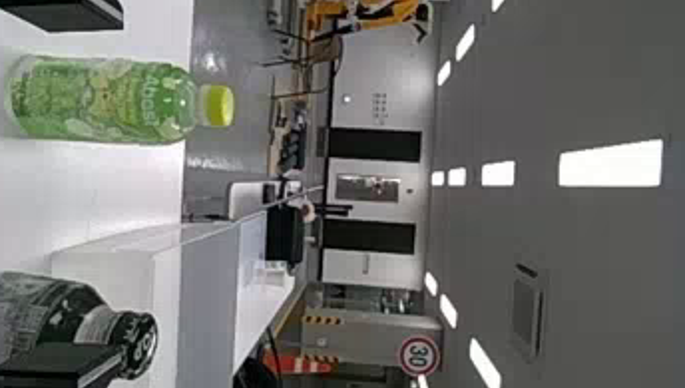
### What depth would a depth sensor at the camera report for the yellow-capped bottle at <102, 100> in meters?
roughly 0.27 metres

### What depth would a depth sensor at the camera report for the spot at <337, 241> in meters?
roughly 7.38 metres

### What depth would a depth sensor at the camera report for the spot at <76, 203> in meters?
roughly 0.36 metres

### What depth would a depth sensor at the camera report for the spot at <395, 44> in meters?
roughly 7.55 metres

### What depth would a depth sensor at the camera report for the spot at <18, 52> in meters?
roughly 0.29 metres

